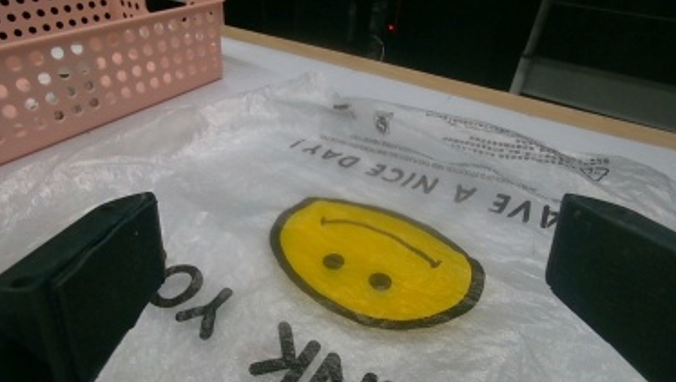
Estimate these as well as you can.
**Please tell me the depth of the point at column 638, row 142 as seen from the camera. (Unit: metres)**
0.350 metres

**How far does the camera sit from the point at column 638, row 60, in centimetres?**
134.9 centimetres

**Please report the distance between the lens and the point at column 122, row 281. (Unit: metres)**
0.070 metres

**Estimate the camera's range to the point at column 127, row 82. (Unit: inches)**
13.4 inches

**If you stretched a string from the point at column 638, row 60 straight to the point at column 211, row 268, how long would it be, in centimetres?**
163.4 centimetres

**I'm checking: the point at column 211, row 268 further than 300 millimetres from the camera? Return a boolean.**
false

